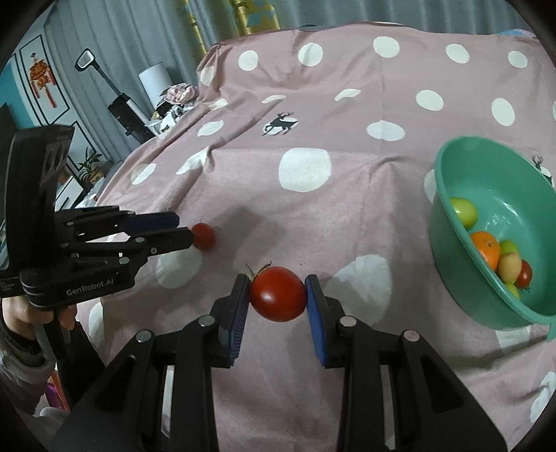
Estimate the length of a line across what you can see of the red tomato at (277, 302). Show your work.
Actual size ≈ 3.0 cm
Edges: (276, 266), (279, 322)
Apparent size = √((279 - 276)² + (322 - 266)²) = 56 px
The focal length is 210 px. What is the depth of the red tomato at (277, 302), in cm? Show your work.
Depth = focal length · actual size / apparent size = 210 · 3.0 / 56 = 11.2 cm
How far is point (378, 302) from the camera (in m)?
0.127
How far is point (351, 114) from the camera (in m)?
0.351
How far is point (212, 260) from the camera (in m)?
0.222
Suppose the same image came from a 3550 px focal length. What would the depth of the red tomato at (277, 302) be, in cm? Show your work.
Depth = focal length · actual size / apparent size = 3550 · 3.0 / 56 = 190.2 cm
